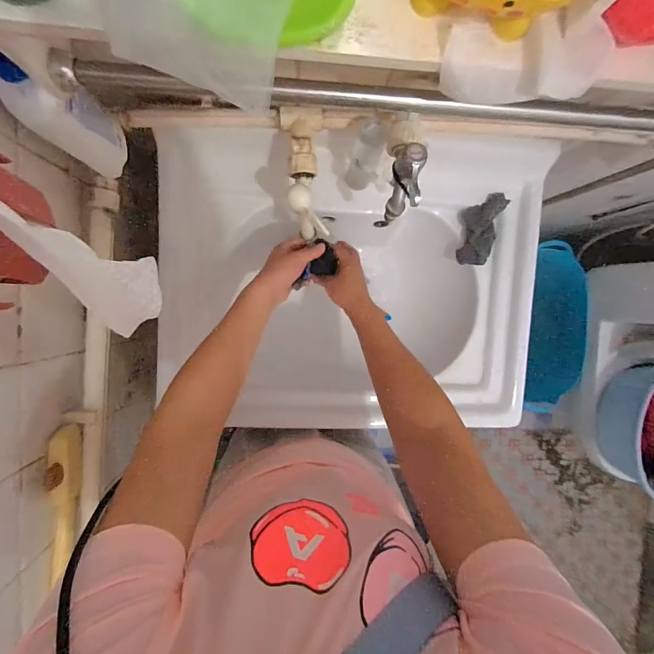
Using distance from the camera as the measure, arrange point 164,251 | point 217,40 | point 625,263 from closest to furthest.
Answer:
point 217,40 → point 164,251 → point 625,263

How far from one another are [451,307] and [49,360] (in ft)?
2.003

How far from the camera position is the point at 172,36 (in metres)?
0.220

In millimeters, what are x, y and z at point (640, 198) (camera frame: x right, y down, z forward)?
(796, -326, 912)

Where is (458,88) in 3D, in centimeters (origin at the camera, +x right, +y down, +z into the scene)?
(9.6, -17.3, 26.1)

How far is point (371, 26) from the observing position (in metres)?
0.248

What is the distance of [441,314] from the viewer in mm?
687

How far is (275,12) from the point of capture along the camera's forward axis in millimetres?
225

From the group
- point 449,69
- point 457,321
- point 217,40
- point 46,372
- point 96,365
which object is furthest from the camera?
point 457,321

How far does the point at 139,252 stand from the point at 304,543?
0.437 meters

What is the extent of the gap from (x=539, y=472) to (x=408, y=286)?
4.434 ft

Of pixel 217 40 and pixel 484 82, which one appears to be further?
pixel 484 82

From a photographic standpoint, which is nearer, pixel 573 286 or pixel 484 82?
pixel 484 82

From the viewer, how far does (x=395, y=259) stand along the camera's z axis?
0.695 metres

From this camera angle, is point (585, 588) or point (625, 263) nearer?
point (625, 263)

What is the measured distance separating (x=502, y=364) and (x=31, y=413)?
2.173ft

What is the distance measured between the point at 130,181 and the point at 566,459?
1.796m

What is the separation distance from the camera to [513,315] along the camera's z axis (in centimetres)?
61.5

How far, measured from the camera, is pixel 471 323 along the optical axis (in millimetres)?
650

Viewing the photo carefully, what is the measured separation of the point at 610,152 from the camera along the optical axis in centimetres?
63.1

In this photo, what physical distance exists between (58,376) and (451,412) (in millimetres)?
447

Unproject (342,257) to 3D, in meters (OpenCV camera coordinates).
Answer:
(0.024, -0.105, 0.541)

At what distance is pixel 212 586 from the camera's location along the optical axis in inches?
9.18
